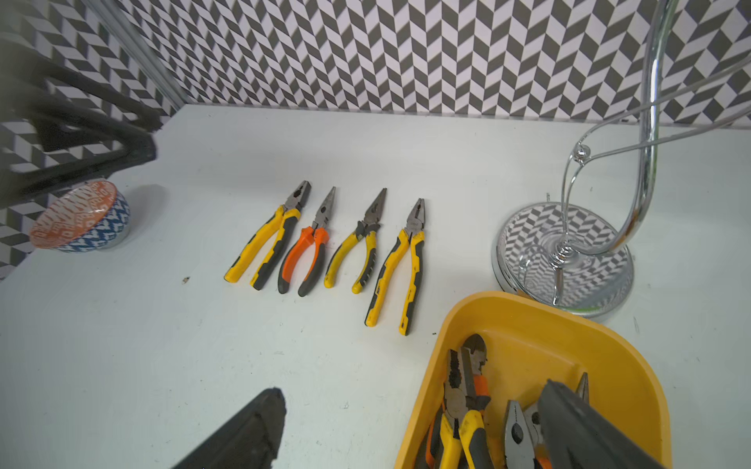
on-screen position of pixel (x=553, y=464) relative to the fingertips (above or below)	below
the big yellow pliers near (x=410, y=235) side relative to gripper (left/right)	right
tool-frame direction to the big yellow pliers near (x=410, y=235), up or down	down
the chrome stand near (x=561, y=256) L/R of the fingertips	right
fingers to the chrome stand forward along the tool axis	190 millimeters
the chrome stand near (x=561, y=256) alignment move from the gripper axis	180 millimeters to the right, then 50 millimeters down
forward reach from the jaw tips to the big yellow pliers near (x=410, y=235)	249 millimeters
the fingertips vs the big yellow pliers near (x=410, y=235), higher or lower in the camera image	lower
